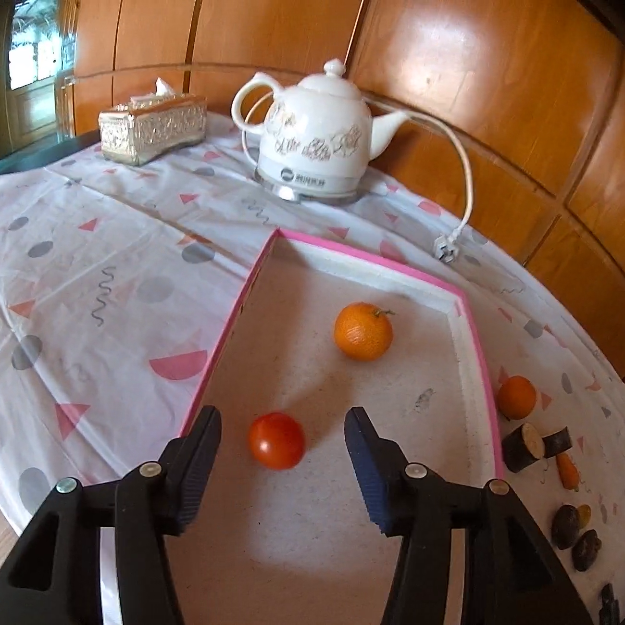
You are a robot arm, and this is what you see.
Operator: Could you tell me the width of the tomato? In centimetres, please. Roughly is fine.
Robot: Roughly 3 cm.
Operator: What width must the gripper clear to close on the orange at pixel 362,326? In centimetres, please. Roughly is fine.
Robot: Roughly 4 cm.
